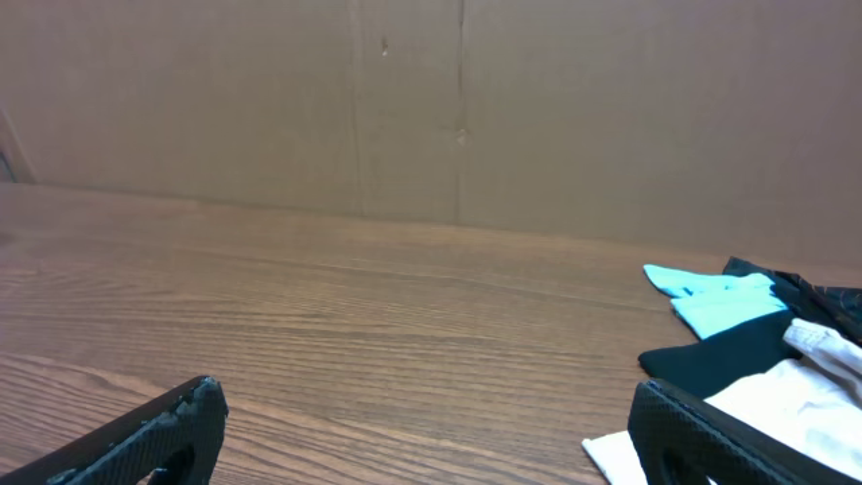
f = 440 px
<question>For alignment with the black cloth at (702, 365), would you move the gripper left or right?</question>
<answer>Right.</answer>
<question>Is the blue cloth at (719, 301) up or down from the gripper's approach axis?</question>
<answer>Down.</answer>
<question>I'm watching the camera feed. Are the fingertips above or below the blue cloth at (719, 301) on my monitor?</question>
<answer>Below.</answer>
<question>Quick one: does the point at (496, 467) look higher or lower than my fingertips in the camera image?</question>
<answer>Lower.</answer>
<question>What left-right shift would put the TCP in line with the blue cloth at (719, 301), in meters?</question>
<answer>Right by 0.291m.</answer>
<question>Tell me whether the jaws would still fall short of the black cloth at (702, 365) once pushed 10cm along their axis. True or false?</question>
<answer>True.</answer>
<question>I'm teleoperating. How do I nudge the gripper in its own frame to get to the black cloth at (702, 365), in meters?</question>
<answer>Right by 0.226m, down by 0.172m, forward by 0.213m.</answer>
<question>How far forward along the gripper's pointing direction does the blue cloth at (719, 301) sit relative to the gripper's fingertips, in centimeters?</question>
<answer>30.0cm.</answer>
